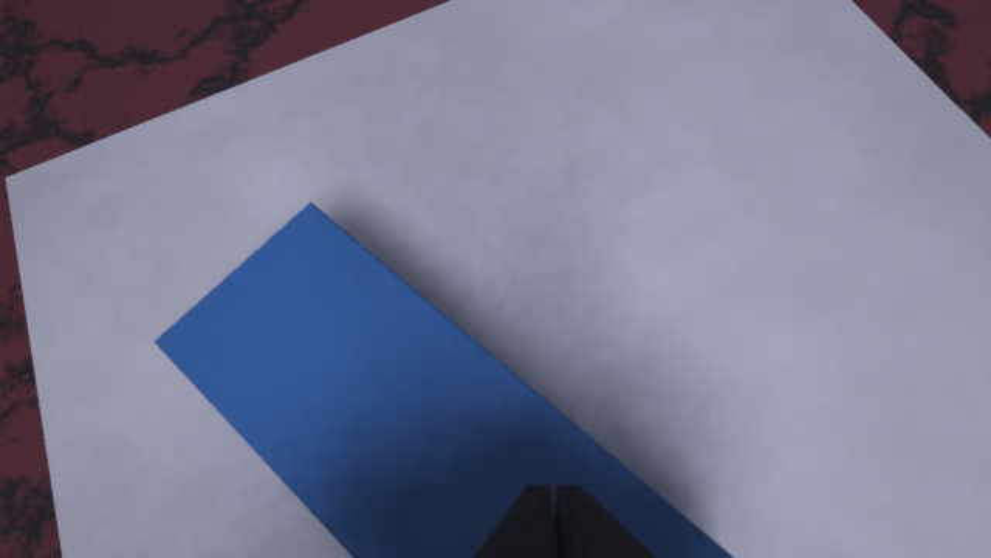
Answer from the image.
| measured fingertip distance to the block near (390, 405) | 3 inches |
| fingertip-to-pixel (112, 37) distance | 13 inches |
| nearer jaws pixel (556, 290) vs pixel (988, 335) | pixel (556, 290) |
